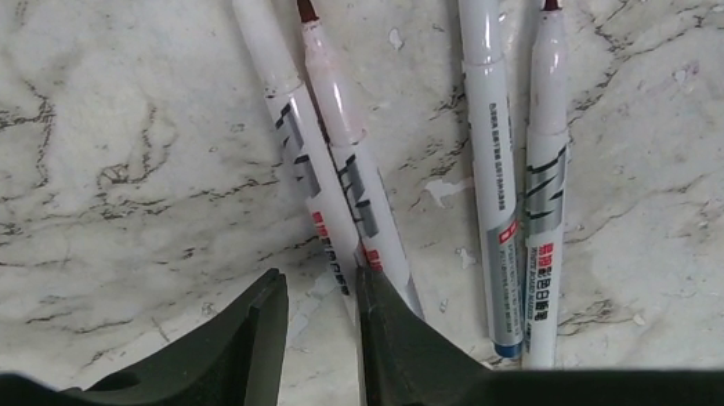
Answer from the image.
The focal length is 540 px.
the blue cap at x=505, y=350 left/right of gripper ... right
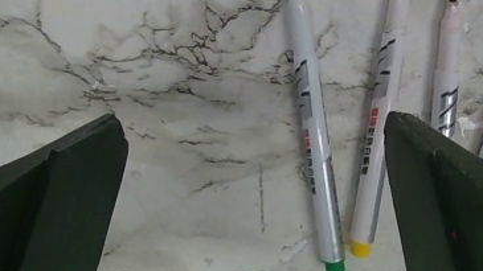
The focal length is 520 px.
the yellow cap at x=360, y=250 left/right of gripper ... right
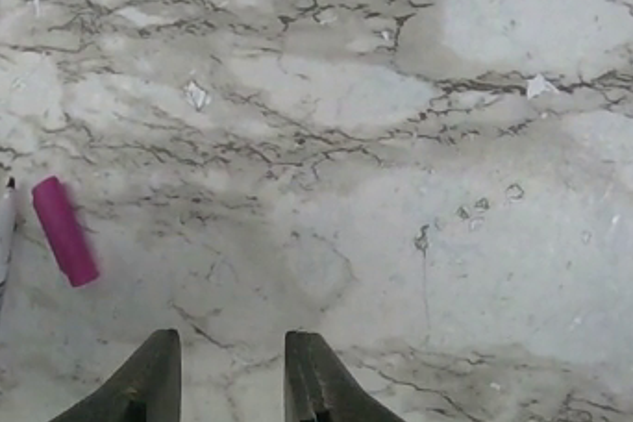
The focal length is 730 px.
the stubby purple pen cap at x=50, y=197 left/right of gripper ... left
